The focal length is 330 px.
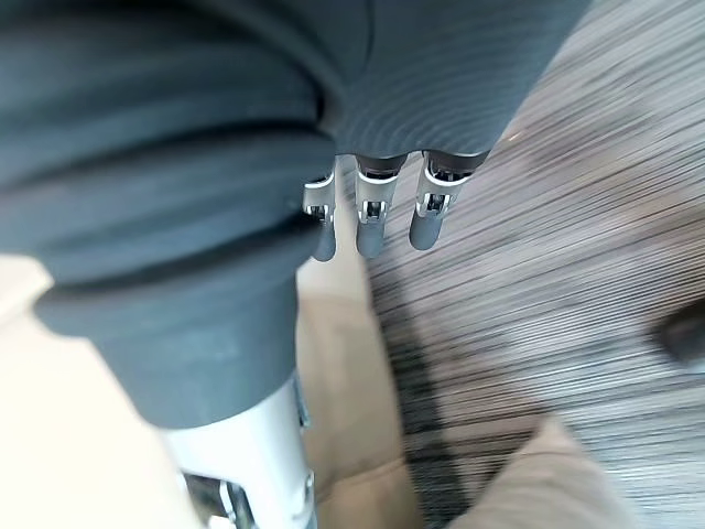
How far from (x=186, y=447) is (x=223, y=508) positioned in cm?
1.7

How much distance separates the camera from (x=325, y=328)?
380 mm

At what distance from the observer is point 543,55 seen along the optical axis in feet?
0.213

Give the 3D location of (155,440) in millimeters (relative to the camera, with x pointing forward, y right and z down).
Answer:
(209, -117, 101)

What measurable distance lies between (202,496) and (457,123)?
0.338ft

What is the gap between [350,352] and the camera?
40.7 cm

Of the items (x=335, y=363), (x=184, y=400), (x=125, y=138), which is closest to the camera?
(x=125, y=138)

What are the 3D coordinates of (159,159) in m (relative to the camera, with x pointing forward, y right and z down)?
(0.044, -0.024, -0.016)

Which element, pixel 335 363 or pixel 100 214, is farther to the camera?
pixel 335 363

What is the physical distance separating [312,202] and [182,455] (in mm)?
102

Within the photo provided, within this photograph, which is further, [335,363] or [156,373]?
[335,363]

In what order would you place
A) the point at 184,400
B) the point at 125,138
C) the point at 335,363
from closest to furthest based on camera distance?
the point at 125,138 < the point at 184,400 < the point at 335,363

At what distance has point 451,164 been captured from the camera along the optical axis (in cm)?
12.1

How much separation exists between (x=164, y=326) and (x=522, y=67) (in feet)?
0.270

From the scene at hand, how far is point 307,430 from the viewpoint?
0.306 meters

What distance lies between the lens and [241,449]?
0.070 m

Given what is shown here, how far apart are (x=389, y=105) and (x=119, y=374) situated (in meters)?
0.075

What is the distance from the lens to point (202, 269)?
5.3cm

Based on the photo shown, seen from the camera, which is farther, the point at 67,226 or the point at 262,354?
the point at 262,354

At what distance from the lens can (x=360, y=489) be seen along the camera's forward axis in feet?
1.105

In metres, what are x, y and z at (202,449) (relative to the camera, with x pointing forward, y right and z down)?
(0.069, -0.029, 0.035)

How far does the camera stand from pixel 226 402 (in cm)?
6.5
